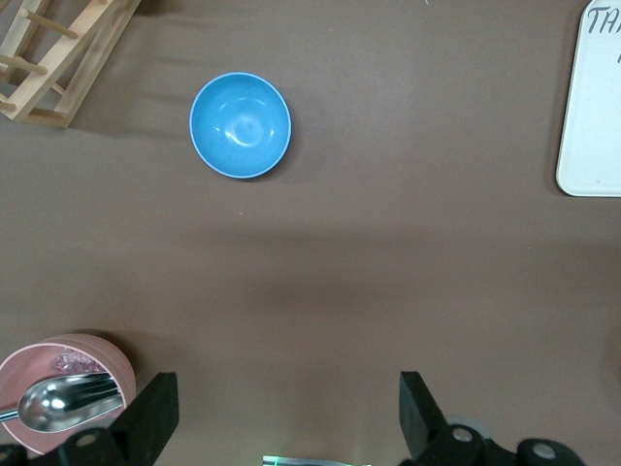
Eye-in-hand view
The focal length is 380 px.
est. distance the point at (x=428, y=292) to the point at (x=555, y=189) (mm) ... 239
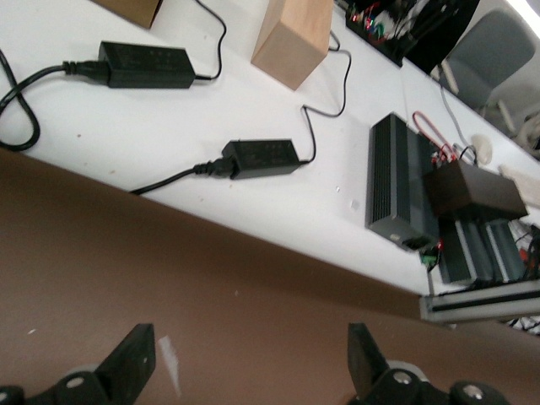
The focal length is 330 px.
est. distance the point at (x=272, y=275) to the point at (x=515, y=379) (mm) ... 538
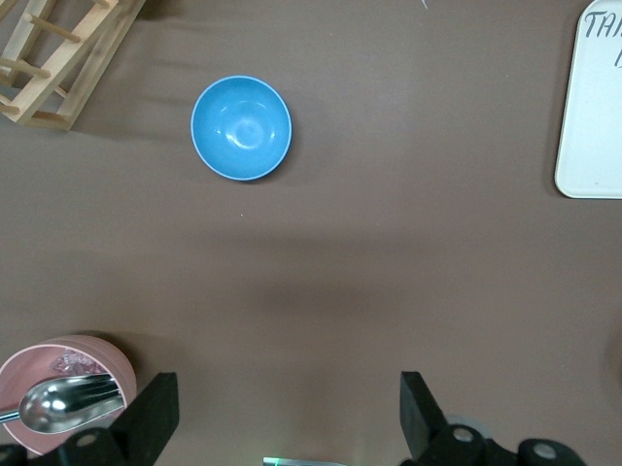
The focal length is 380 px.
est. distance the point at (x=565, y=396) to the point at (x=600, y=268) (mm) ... 224
